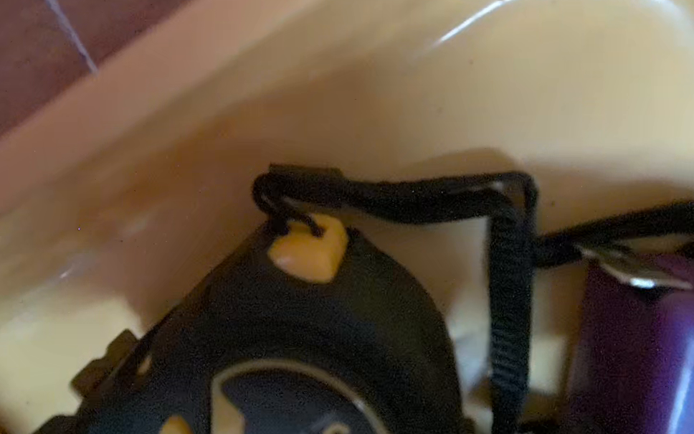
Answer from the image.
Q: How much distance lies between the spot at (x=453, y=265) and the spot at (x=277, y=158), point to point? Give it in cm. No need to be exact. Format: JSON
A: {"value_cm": 5}
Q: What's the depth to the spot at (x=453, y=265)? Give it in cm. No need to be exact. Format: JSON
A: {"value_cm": 11}
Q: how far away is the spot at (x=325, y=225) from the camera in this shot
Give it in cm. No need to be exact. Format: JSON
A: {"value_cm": 9}
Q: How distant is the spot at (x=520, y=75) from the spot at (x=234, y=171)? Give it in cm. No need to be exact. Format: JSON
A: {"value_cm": 7}
